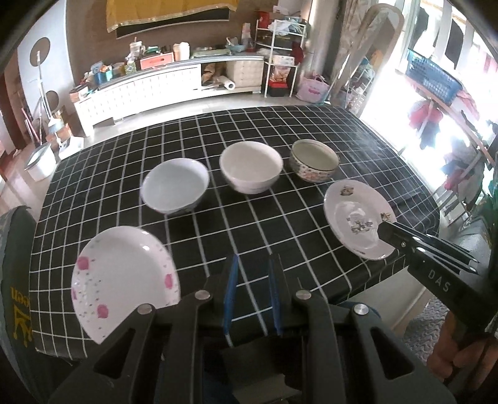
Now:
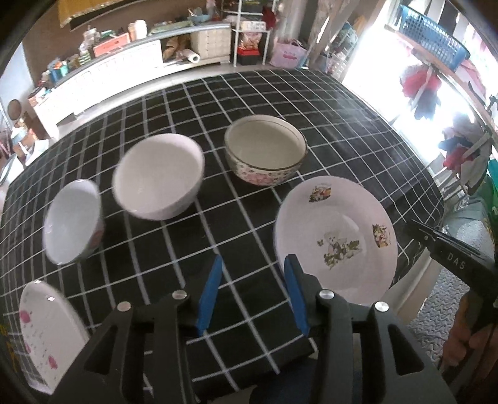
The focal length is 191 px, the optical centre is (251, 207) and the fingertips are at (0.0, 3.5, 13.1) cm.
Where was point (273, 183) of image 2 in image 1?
[319, 181]
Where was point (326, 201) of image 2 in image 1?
[351, 196]
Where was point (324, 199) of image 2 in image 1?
[349, 195]
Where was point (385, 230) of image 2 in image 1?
[389, 216]
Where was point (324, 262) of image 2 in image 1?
[351, 230]
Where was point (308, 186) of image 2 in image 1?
[339, 185]
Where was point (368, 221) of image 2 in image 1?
[379, 211]
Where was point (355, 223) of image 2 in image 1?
[370, 211]
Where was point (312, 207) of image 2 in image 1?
[342, 198]
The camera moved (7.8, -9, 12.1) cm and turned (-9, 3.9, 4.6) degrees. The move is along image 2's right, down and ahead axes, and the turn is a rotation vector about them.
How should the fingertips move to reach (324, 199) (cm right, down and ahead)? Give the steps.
Same point in image 1: (349, 195)
Lens distortion: too large to triangulate
Depth ≈ 25.4 cm
Right of the camera ≈ 10.2 cm
Down from the camera ≈ -1.1 cm
Offset = (right, down, depth) - fingertips = (10.2, -1.1, 25.4) - (0.0, 3.5, 13.1) = (10.2, -4.6, 12.3) cm
Is that point where the fingertips would close? no
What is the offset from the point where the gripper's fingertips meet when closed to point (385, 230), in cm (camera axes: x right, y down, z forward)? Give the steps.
Same point in image 1: (389, 216)
Lens distortion: too large to triangulate
Depth ≈ 22.5 cm
Right of the camera ≈ 19.2 cm
Down from the camera ≈ 3.3 cm
Offset = (right, down, depth) - fingertips = (19.2, 3.3, 22.5) - (0.0, 3.5, 13.1) = (19.2, -0.2, 9.4) cm
Is that point where the fingertips would close? no
